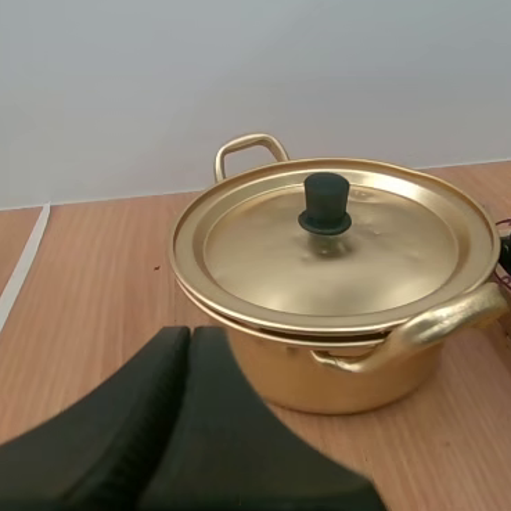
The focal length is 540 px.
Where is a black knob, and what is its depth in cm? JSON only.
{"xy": [326, 218], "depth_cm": 27.7}
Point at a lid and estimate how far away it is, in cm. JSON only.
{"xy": [387, 241], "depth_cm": 27.3}
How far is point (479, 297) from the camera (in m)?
0.202
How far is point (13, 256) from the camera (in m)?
0.421
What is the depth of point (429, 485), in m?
0.237
